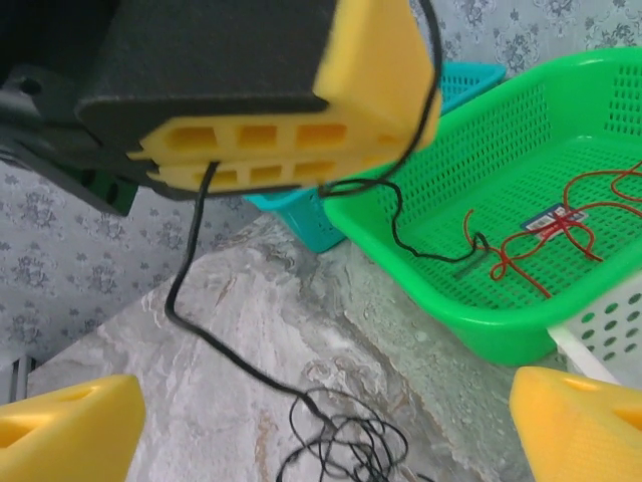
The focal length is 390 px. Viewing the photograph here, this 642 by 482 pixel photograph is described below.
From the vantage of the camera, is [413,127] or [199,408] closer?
[413,127]

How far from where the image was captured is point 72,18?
0.226 ft

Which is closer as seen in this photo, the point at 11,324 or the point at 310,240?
the point at 310,240

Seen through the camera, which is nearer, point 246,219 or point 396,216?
point 396,216

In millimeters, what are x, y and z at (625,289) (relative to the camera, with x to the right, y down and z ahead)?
(173, 28, 222)

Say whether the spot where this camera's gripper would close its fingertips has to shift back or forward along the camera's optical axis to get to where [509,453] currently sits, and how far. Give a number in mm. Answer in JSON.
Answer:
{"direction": "forward", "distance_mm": 157}

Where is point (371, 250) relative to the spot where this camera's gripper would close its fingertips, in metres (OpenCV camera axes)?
(0.037, -0.028, 0.209)

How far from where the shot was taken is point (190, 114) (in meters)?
0.06

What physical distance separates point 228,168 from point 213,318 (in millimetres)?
412

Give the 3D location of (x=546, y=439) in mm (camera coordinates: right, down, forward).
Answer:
(47, 41, 81)

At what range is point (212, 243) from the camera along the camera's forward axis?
65.1cm

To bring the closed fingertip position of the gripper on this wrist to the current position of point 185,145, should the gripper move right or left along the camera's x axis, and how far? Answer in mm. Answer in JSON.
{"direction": "left", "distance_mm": 26}

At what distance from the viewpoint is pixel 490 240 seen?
39.4cm

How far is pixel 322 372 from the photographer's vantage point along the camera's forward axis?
35.1 centimetres

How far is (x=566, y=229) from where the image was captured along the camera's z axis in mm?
364

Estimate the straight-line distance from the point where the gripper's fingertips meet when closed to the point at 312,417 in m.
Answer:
0.25

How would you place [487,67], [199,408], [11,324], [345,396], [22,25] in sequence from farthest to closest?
[11,324] → [487,67] → [199,408] → [345,396] → [22,25]

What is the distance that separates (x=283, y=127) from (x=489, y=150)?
441 mm

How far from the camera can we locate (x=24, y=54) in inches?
2.61

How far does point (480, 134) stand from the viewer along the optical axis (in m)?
0.44

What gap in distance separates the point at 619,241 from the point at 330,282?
0.899 ft

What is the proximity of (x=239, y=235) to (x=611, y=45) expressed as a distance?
0.52m

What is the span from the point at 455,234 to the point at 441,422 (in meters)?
0.20

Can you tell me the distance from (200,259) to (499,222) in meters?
0.41

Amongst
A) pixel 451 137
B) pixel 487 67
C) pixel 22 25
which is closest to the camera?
pixel 22 25

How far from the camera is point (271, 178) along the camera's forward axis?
0.09 m

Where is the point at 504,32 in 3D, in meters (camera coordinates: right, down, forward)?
(0.241, -0.276, 0.513)
